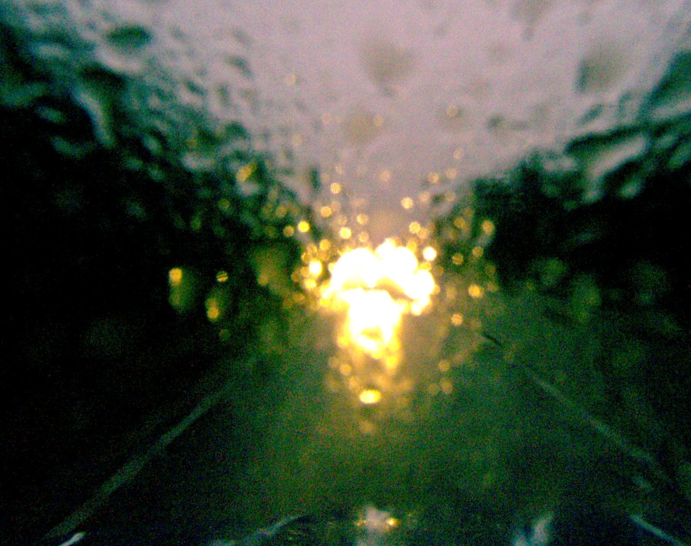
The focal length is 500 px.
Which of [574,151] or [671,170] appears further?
[574,151]

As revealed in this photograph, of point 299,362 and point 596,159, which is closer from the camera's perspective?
point 299,362

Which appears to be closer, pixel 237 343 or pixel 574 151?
pixel 237 343

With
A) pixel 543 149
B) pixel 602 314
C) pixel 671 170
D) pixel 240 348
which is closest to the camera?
pixel 240 348

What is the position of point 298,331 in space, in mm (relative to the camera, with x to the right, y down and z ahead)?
(-1044, 1319, 11428)

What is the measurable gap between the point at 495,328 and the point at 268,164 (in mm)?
55480

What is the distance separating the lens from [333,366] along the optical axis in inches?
312

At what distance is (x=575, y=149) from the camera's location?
116ft

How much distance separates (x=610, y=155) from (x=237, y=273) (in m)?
21.4

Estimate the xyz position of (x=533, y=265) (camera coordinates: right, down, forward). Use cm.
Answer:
(1171, -47, 3053)

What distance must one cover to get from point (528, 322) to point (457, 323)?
170cm

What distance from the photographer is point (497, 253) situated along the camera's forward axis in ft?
148

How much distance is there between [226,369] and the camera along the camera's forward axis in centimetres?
804

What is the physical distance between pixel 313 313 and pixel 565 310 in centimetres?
716

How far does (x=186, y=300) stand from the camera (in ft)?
64.5

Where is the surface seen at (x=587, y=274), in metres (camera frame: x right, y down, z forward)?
(11.01, 0.09, 22.18)

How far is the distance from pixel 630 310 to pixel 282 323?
9.50m

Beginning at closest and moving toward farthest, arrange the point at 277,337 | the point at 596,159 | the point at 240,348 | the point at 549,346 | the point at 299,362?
the point at 299,362 < the point at 549,346 < the point at 240,348 < the point at 277,337 < the point at 596,159

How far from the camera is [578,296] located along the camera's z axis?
1771 cm

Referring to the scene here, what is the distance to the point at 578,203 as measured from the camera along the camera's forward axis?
86.9 ft

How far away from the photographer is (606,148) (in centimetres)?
2758

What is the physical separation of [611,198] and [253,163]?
52.8 meters

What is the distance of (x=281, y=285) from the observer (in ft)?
112
